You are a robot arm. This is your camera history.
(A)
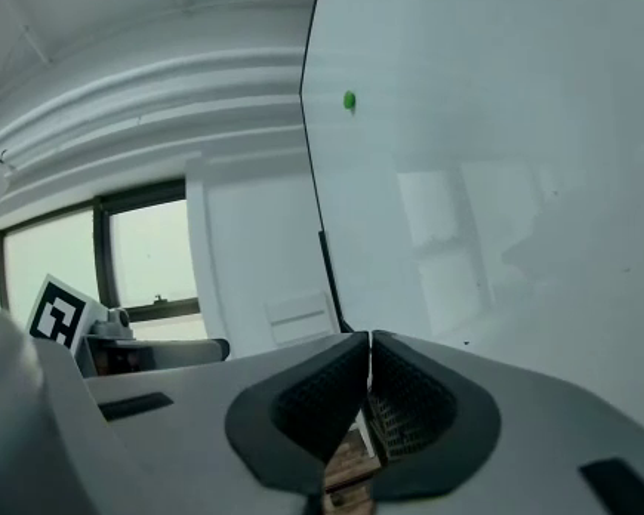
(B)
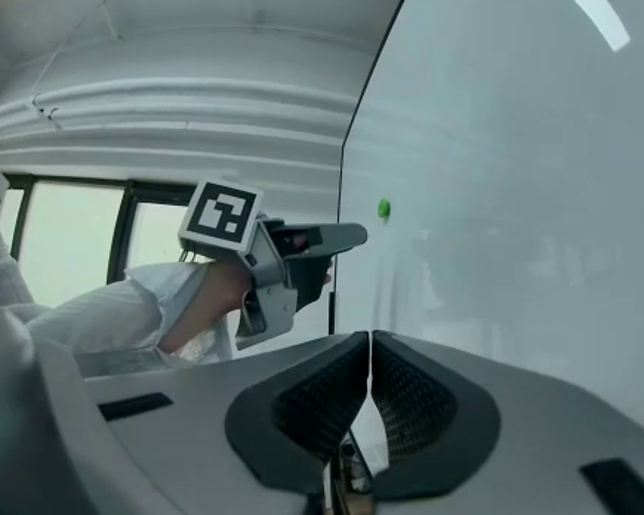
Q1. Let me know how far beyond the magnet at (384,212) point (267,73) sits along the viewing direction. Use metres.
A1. 1.077

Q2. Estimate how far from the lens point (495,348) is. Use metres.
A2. 0.115

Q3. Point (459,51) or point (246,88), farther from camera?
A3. point (246,88)

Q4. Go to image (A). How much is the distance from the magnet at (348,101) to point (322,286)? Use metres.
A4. 1.155

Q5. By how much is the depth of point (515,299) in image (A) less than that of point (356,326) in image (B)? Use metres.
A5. 0.358

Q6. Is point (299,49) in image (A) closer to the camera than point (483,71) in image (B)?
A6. no

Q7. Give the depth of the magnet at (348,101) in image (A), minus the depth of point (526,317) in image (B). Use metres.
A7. 0.204

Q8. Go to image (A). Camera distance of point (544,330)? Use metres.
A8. 0.096

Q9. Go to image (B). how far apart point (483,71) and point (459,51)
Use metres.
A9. 0.055

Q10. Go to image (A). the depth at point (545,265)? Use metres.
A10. 0.089

